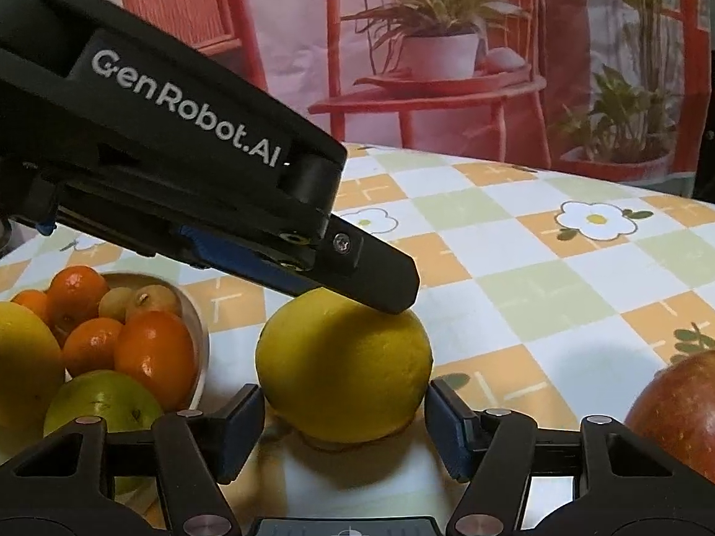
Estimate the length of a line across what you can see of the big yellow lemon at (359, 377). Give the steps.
True size ≈ 5.1 cm
Edges: (255, 351), (424, 394)
Size in pixels = √((424 − 255)² + (394 − 351)²) = 174 px
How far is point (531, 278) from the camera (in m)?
0.23
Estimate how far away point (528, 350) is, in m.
0.19
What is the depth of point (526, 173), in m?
0.34
